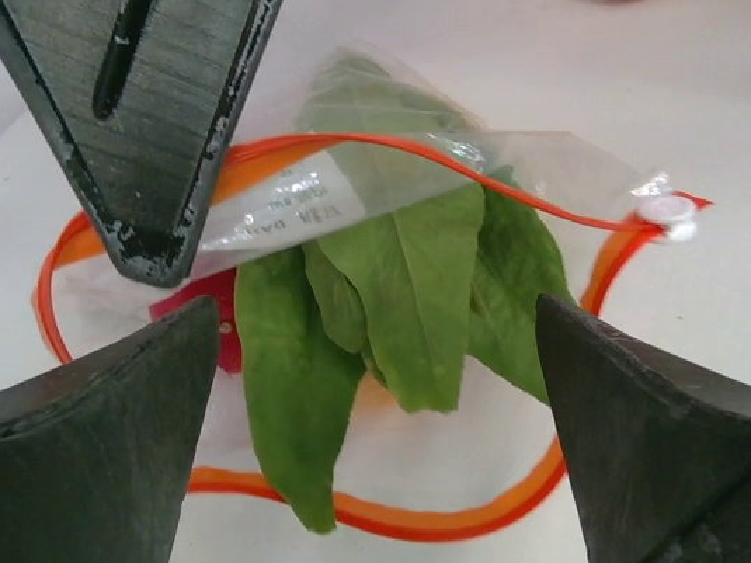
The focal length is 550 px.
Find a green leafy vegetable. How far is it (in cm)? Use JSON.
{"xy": [301, 379], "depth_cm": 17.9}
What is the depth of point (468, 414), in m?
0.249
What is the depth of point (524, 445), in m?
0.235
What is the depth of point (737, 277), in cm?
24.3
